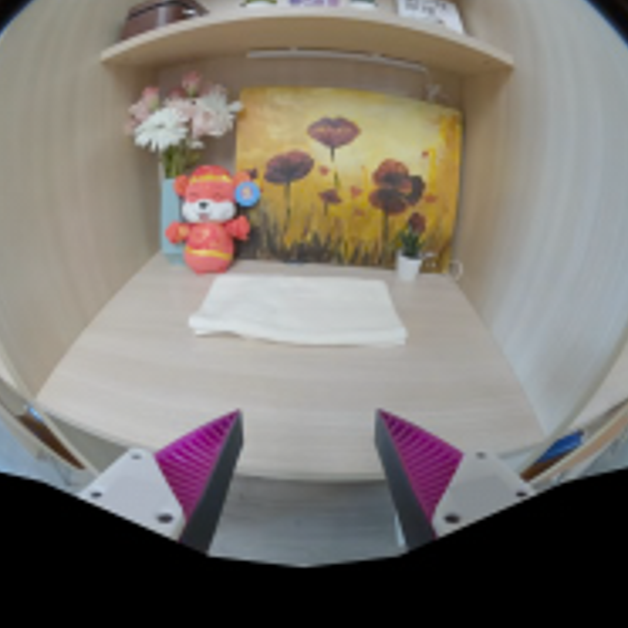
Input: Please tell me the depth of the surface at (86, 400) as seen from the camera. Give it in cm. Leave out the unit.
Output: 30.2
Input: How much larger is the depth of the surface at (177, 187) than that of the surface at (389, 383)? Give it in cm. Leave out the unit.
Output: 13.3
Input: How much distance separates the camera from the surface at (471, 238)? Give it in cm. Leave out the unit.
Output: 54.4
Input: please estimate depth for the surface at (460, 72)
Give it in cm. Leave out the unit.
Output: 41.3
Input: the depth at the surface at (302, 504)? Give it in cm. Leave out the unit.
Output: 86.7
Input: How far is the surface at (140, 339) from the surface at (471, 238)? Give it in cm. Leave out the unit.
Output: 65.5
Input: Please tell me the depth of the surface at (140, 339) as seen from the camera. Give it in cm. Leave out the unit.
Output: 41.7
